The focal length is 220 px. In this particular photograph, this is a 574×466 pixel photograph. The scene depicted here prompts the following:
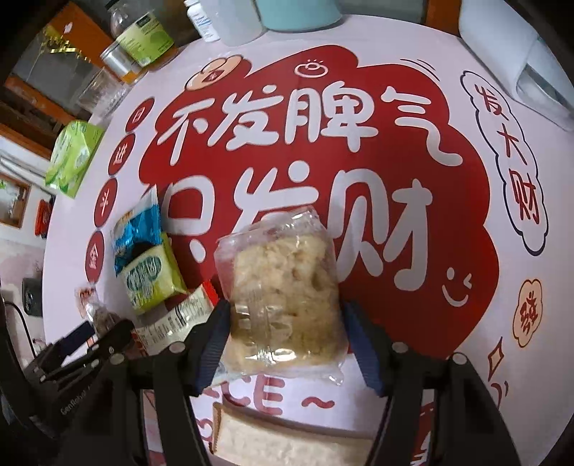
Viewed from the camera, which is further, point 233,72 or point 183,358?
point 233,72

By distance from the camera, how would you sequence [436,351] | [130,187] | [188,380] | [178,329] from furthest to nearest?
[130,187] > [178,329] > [436,351] > [188,380]

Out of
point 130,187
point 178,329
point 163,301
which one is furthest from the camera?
point 130,187

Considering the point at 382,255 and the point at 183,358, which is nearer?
the point at 183,358

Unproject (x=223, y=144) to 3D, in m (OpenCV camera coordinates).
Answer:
(-0.053, -0.085, 0.162)

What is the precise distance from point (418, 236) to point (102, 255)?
29.1cm

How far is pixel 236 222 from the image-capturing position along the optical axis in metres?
0.15

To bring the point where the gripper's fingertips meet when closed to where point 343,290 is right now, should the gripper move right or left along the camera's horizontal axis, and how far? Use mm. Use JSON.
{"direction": "right", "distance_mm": 32}

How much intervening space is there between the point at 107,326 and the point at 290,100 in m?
0.25

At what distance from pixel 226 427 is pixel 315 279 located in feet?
0.41

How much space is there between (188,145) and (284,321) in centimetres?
17.1

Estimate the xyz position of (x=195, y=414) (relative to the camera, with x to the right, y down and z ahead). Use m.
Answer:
(-0.075, 0.137, 0.128)

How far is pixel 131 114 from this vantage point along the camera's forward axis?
0.22 metres

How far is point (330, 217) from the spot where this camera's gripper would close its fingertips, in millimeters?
61

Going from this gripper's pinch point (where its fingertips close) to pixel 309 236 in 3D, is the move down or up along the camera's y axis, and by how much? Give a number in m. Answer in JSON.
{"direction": "up", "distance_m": 0.042}

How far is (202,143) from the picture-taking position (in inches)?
6.59

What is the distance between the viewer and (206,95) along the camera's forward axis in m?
0.18

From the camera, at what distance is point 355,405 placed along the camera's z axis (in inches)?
4.29

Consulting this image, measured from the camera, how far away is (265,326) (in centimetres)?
10.6

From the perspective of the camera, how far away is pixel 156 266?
0.443 ft

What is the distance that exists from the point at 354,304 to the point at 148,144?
0.823 feet

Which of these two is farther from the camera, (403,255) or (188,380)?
(403,255)

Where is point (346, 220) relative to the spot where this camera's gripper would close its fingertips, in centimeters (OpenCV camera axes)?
(3.5, -5.3, 0.2)

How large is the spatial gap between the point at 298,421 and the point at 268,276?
0.343ft

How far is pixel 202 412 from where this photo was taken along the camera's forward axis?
0.418 ft

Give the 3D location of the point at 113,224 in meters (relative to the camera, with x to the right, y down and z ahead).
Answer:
(-0.187, -0.024, 0.180)

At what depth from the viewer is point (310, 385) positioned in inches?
4.63
